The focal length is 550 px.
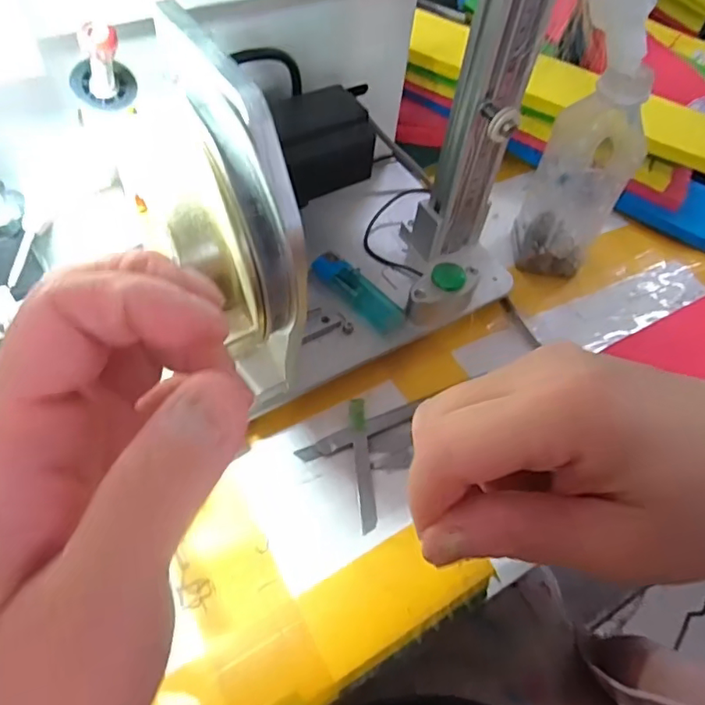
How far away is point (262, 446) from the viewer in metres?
0.344

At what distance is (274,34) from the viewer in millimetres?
353

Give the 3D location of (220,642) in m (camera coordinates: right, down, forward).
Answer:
(-0.067, 0.146, 0.286)

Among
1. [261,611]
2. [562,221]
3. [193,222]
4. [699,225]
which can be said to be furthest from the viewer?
[699,225]

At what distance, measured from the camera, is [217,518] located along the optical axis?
31.4 centimetres

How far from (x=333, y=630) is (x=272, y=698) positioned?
0.135 feet

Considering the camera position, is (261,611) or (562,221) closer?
(261,611)

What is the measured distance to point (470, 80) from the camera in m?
0.316

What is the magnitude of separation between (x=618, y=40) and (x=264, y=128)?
0.259 meters

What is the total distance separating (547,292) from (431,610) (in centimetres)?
25.6

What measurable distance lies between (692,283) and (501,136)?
0.821 ft

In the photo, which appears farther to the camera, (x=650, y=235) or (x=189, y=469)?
(x=650, y=235)

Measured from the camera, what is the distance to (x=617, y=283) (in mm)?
452

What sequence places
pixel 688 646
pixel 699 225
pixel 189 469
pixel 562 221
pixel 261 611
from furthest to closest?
pixel 688 646, pixel 699 225, pixel 562 221, pixel 261 611, pixel 189 469

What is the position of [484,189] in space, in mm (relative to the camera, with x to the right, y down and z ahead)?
(93, -115, 388)

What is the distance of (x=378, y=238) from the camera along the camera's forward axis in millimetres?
428

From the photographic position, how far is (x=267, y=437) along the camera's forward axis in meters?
0.349

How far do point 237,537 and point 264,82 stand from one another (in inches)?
11.46

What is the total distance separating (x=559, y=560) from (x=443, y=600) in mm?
167

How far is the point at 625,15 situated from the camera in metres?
0.330

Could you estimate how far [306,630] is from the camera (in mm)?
292

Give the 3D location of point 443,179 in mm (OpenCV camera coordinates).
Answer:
(62, -118, 373)
